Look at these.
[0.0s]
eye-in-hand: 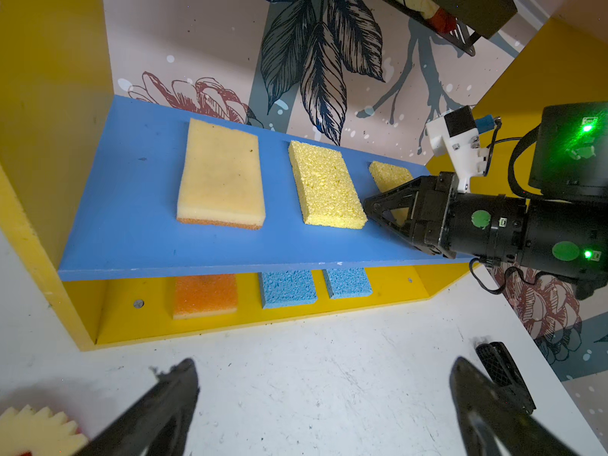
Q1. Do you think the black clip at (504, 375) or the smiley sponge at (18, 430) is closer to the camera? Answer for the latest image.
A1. the smiley sponge

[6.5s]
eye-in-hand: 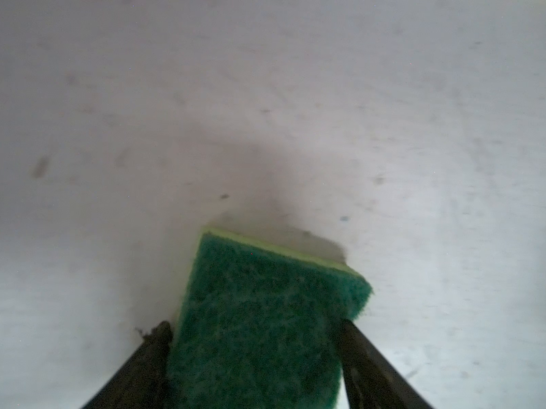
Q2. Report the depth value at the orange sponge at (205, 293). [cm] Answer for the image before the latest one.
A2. 31.1 centimeters

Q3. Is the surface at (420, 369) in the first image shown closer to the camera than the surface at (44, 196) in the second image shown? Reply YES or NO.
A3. NO

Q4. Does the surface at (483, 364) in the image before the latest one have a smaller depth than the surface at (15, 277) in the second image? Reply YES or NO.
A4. NO

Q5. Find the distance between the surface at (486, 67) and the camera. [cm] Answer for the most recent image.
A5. 11.7 centimeters

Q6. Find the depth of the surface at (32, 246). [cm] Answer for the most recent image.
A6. 7.9 centimeters

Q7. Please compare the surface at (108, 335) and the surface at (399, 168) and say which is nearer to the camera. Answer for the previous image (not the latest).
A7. the surface at (108, 335)

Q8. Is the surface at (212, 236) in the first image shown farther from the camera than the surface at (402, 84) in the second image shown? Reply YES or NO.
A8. YES

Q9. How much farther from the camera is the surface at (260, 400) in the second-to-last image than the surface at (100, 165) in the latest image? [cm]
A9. 21.4 centimeters

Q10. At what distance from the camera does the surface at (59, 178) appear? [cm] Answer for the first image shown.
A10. 16.8 centimeters

